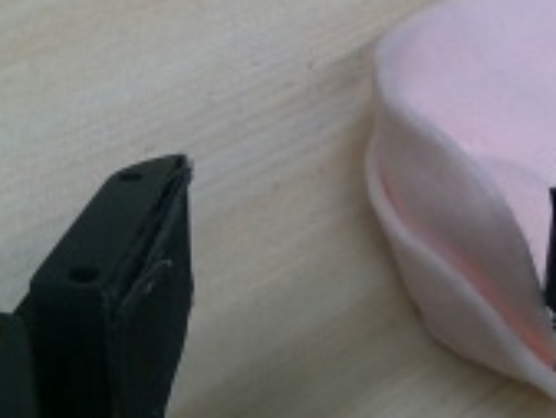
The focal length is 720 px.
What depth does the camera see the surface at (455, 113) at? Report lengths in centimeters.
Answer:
Close to 13.6 centimeters.
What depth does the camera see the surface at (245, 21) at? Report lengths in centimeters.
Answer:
Close to 15.4 centimeters.
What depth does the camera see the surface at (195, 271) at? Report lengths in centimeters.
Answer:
Close to 13.5 centimeters.
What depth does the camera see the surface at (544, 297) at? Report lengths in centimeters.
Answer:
Close to 10.1 centimeters.
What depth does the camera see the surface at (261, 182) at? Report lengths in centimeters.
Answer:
Close to 14.2 centimeters.
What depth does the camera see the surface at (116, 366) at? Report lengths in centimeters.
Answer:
Close to 7.1 centimeters.
